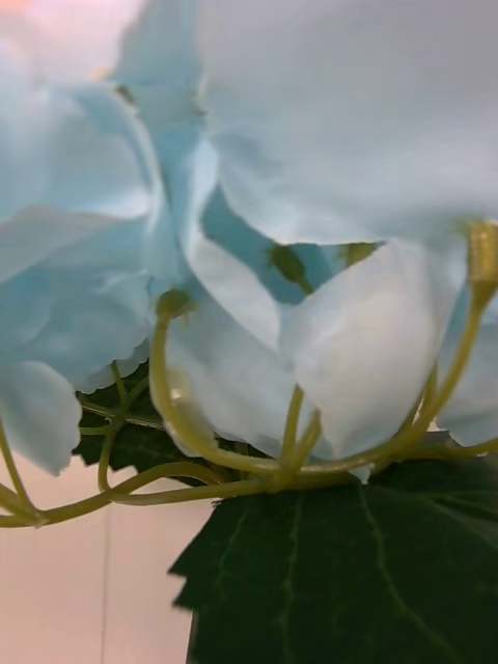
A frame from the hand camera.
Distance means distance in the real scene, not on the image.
| point [156, 614] distance from point [120, 571] | 24 mm. |
| distance from camera to point [120, 569] | 178 mm. |
| point [128, 608] observed depth | 180 mm. |
| point [156, 614] depth estimate | 176 mm. |
| point [120, 571] camera range | 178 mm. |
| point [159, 648] depth estimate | 178 mm. |
